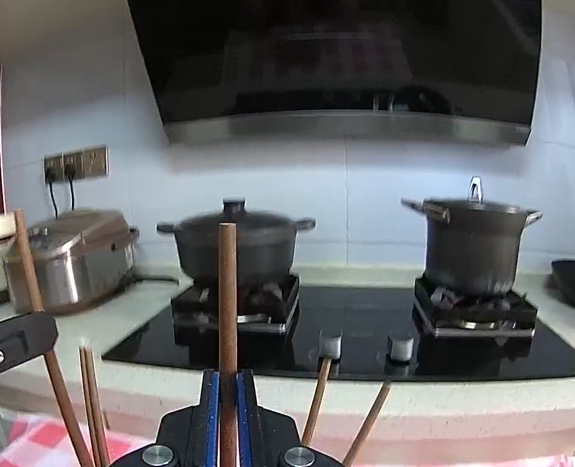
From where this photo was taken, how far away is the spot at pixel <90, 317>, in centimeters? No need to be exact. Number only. 71
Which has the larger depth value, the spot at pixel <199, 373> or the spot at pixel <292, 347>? spot at pixel <292, 347>
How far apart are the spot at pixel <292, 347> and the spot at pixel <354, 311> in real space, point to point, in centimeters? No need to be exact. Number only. 20
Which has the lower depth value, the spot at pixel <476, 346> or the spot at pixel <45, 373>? spot at pixel <45, 373>
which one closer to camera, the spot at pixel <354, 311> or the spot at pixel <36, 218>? spot at pixel <354, 311>
